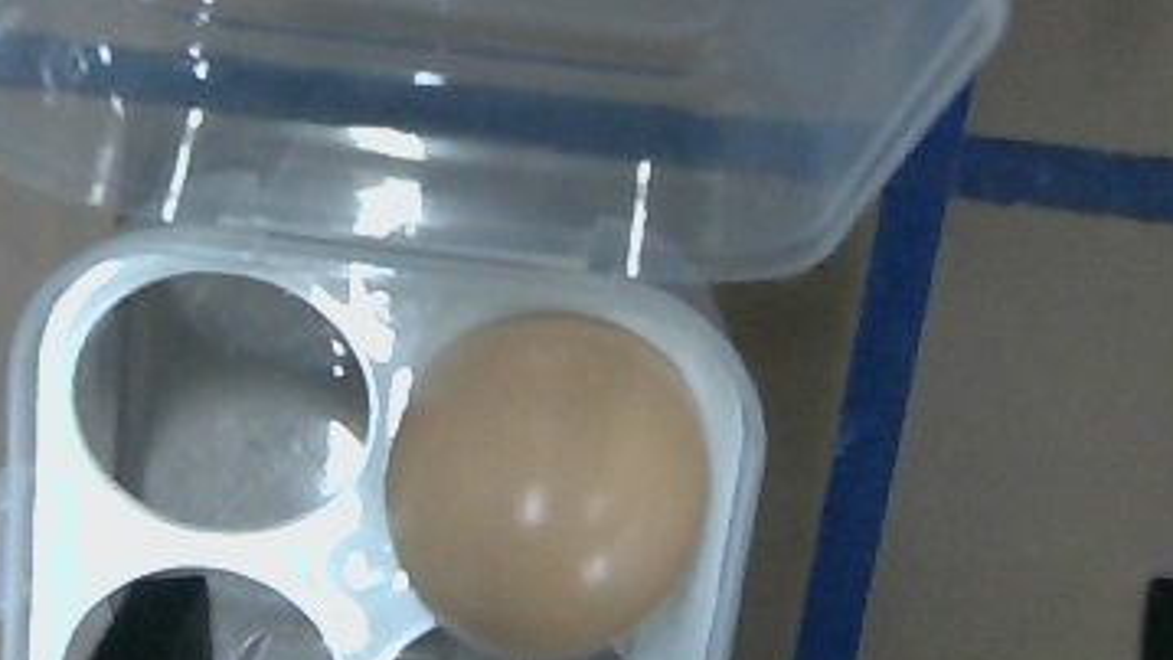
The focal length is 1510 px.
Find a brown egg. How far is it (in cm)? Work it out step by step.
Position in the image: (550, 478)
Edges: (547, 315), (547, 658)
Size in pixels = 658 − 315 = 343 px
Physical size ≈ 4.2 cm
Distance = focal length × physical size ÷ size in pixels = 1510 × 4.2 ÷ 343 = 18.5 cm
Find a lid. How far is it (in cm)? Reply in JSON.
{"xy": [403, 4], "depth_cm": 21.8}
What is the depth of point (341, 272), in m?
0.197
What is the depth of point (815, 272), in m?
0.229
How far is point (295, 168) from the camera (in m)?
0.216
